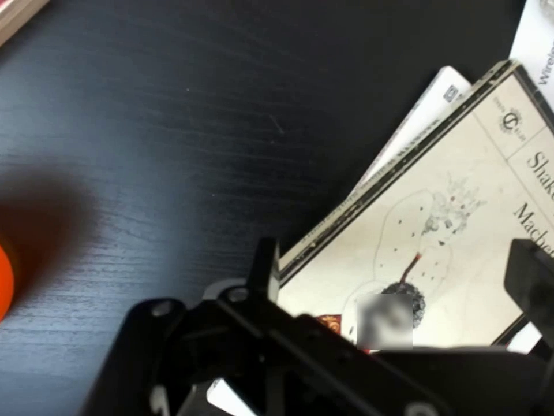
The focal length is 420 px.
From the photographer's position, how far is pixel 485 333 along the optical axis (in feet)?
0.69

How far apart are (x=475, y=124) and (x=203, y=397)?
18.5 centimetres

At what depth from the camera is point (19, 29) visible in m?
0.17

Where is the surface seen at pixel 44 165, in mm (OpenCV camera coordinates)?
(-95, -17, 183)

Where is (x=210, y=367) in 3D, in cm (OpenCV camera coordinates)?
(-1.8, 4.3, 11.6)

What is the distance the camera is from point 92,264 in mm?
193

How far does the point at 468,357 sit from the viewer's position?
0.295 ft

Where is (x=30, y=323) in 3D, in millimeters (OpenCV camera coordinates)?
(-106, 50, 194)

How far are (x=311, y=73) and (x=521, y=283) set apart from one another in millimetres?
122

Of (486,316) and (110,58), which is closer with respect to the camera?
(110,58)

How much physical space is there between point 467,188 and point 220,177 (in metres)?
0.12

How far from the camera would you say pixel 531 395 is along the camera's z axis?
78 mm

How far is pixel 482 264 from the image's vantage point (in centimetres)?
20.4

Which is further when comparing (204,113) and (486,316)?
(486,316)

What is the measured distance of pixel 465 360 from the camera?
9.0 cm

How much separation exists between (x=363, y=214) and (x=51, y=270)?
0.454 feet

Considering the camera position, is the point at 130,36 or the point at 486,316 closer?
the point at 130,36

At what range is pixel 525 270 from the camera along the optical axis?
13.9cm

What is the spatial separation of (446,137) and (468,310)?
88mm

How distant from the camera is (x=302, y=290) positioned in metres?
0.19

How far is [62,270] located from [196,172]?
0.233ft
